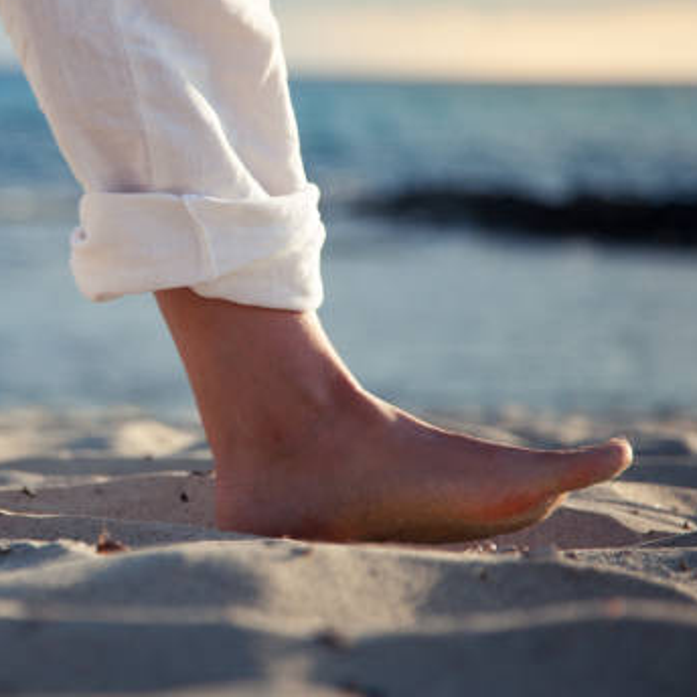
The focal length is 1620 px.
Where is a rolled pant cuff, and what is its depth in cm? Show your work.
Position in the image: (201, 246)
Edge pixels: (71, 242), (319, 252)
Size in pixels = √((319 - 71)² + (252 - 242)²) = 248 px
Real size ≈ 14.8 cm
Depth = focal length · real size / size in pixels = 1620 · 14.8 / 248 = 96.7 cm
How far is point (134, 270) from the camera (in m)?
0.967
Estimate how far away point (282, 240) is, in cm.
98.2
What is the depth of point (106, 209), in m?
0.964
